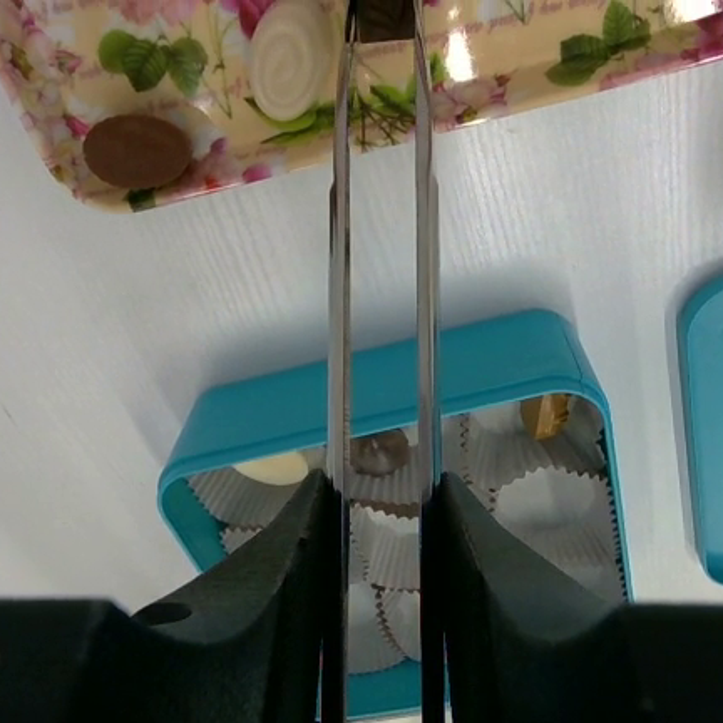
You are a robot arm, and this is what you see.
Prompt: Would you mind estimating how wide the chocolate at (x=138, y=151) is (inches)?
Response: 1.0 in

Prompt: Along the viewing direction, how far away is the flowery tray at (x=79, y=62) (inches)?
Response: 8.9 in

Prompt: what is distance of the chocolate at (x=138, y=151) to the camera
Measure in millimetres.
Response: 224 mm

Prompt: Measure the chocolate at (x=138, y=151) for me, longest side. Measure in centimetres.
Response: 3.6 cm

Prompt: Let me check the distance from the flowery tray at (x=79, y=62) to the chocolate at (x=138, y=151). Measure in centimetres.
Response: 3.8 cm

